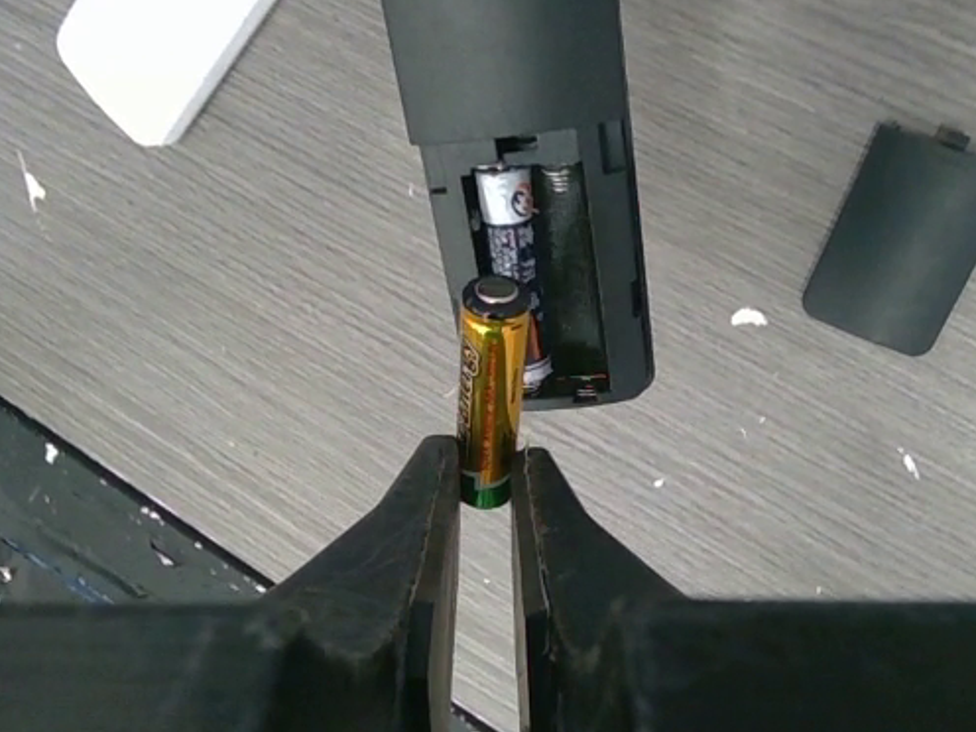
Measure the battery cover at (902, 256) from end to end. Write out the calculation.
Real span ≈ 6.0 cm
Edge pixels: (866, 339), (958, 132)
Span in pixels = sqrt((958 - 866)^2 + (339 - 132)^2) = 227 px
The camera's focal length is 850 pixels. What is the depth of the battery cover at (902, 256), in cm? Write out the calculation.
Depth = focal length * real span / span in pixels = 850 * 6.0 / 227 = 22.5 cm
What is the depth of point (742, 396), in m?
0.266
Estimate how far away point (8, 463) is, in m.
0.385
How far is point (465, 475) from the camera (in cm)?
13.7
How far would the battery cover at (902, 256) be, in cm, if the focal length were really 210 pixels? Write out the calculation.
Depth = focal length * real span / span in pixels = 210 * 6.0 / 227 = 5.6 cm
